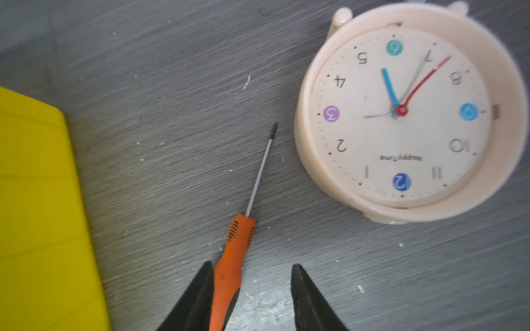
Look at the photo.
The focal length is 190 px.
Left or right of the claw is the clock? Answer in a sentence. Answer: I'd say right.
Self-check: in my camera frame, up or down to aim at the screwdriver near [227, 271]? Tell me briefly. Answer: Down, toward the screwdriver.
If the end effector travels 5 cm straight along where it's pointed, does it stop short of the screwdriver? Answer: Nope.
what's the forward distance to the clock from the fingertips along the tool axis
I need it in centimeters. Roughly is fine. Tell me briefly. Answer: Estimated 5 cm.
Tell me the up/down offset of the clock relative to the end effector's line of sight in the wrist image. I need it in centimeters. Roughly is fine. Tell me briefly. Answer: Should be 6 cm up.
